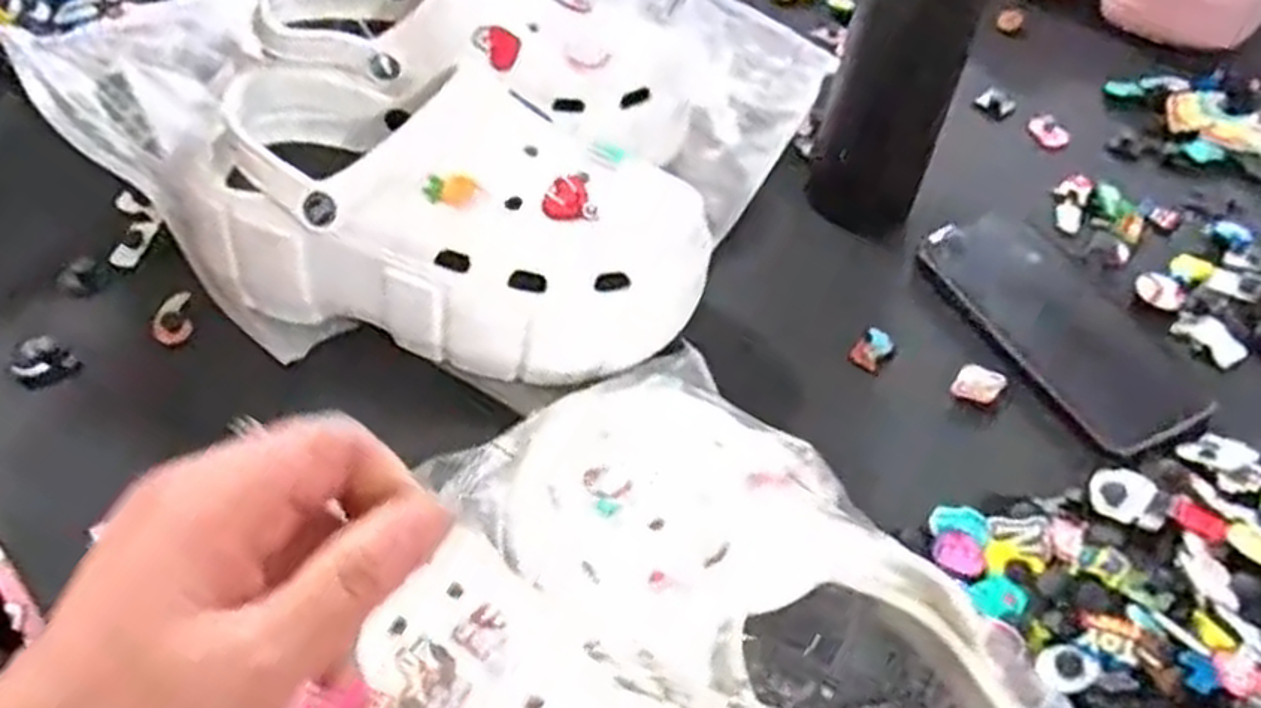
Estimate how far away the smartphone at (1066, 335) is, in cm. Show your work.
Edge pixels: (950, 222), (1174, 439)
Actual size parallel to the image plane: about 17.0 cm
Apparent size = sqrt((1174 - 950)^2 + (439 - 222)^2) = 312 px
Focal length: about 1050 px
Depth = focal length * actual size / apparent size = 1050 * 17.0 / 312 = 57.2 cm
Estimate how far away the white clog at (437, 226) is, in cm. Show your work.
Edge pixels: (160, 195), (714, 243)
Actual size parallel to the image plane: about 26.9 cm
Apparent size = sqrt((714 - 160)^2 + (243 - 195)^2) = 556 px
Depth = focal length * actual size / apparent size = 1050 * 26.9 / 556 = 50.8 cm
